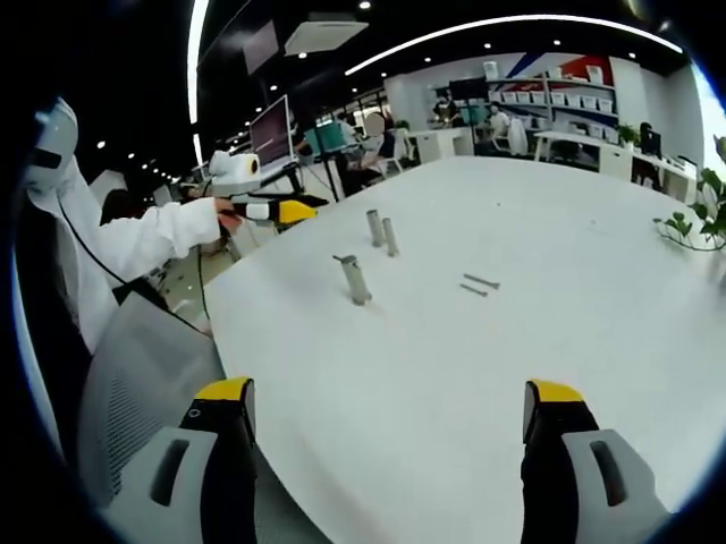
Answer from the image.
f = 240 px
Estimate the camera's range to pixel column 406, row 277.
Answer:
About 33.6 cm
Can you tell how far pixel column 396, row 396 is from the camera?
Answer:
About 19.5 cm
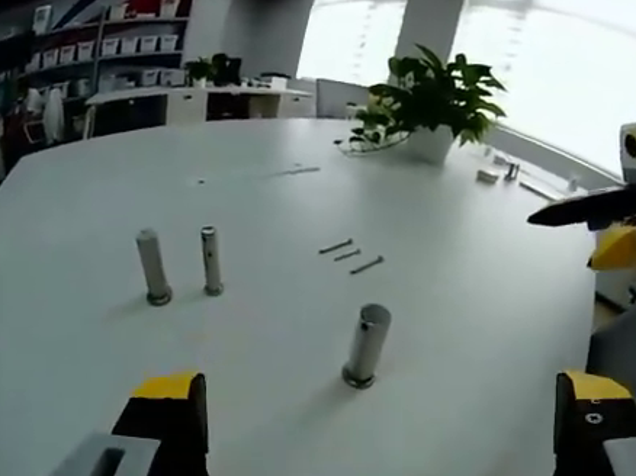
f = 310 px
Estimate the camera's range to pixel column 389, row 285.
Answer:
About 31.5 cm
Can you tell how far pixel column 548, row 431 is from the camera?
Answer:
About 15.3 cm
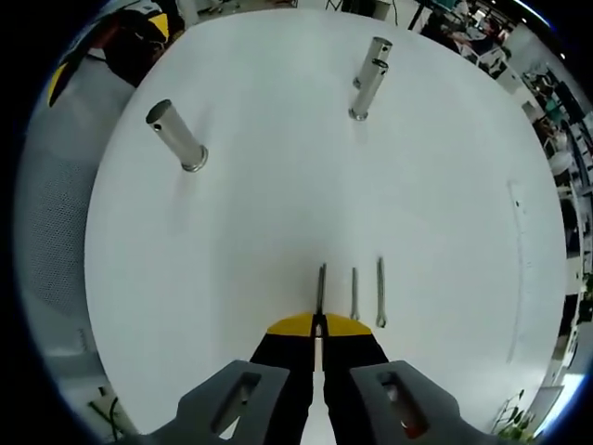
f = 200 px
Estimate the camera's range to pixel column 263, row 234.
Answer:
About 13.5 cm
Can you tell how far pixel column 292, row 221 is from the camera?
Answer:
About 13.7 cm
